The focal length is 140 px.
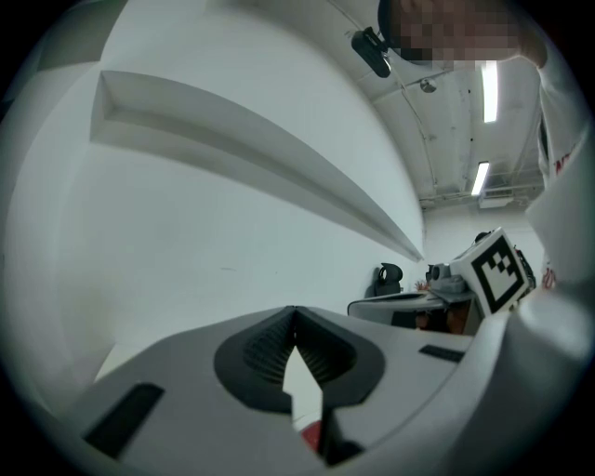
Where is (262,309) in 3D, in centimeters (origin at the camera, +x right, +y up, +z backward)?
(-12.4, -25.4, -46.3)

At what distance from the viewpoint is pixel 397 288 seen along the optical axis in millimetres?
1097

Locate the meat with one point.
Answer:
(311, 435)

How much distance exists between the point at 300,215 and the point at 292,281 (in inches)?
11.05

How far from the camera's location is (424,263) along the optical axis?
11.036 ft

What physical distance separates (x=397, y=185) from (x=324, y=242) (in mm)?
1220

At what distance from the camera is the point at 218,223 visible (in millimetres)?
394

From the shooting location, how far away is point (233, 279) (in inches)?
16.23

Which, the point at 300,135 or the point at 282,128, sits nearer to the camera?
the point at 282,128

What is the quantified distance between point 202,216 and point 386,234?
1534mm

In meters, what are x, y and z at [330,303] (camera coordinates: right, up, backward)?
(0.177, -0.350, -0.700)

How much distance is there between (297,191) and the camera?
0.60 m

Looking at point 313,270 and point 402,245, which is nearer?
point 313,270

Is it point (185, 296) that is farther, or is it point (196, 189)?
point (196, 189)

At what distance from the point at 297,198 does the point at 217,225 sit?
34.7cm

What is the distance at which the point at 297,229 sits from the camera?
1.912ft

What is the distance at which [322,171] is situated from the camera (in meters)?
0.56

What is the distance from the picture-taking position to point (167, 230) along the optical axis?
0.30 meters
